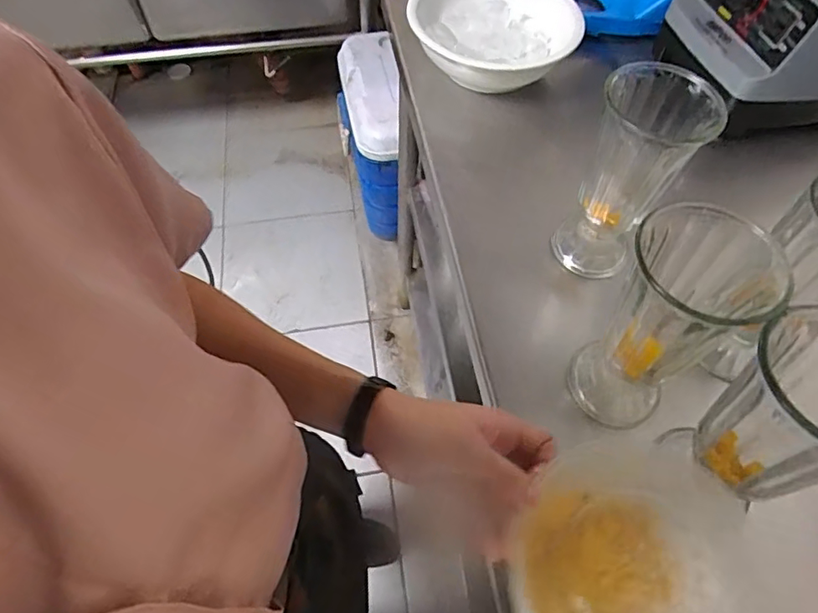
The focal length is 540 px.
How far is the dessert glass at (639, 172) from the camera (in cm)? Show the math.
Opposite edges: (696, 74), (556, 260)
Real span ≈ 20.1 cm
Span in the image = √((696 - 556)² + (260 - 74)²) = 233 px
Depth = focal length · real span / span in the image = 540 · 20.1 / 233 = 46.6 cm
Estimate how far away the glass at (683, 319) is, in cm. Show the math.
Opposite edges: (570, 396), (770, 234)
Real span ≈ 18.5 cm
Span in the image = √((770 - 570)² + (396 - 234)²) = 257 px
Depth = focal length · real span / span in the image = 540 · 18.5 / 257 = 38.9 cm
